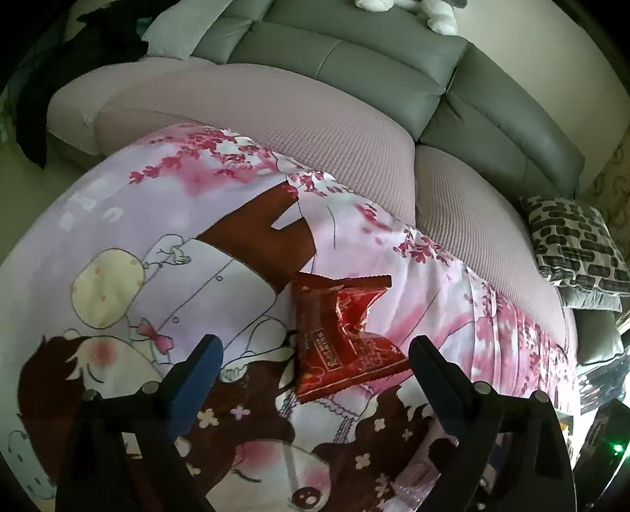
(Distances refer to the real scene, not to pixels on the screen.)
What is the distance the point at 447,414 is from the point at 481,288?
28.5 centimetres

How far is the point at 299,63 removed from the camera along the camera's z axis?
0.570m

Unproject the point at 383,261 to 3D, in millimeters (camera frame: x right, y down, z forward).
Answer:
(67, -9, 229)

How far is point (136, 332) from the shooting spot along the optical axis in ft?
0.388

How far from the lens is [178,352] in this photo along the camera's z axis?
12.5 cm

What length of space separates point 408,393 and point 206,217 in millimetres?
216

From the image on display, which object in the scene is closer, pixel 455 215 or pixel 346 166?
pixel 346 166

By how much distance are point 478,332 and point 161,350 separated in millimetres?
304

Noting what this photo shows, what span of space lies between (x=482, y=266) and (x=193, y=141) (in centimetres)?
45.1

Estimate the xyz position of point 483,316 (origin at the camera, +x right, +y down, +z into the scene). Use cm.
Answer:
(21.4, 5.7, 24.7)

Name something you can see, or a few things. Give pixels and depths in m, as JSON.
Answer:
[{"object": "grey backrest", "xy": [354, 67], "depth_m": 0.561}, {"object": "pink cartoon-print cloth", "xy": [118, 221], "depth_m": 0.149}]

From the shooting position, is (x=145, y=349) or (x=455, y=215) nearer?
(x=145, y=349)

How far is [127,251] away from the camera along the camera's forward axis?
0.458 feet

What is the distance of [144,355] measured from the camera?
0.376 ft

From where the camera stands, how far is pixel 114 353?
0.350 feet

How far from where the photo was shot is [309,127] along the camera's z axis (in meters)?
0.366

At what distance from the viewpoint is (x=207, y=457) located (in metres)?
0.101

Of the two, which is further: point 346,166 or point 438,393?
point 346,166
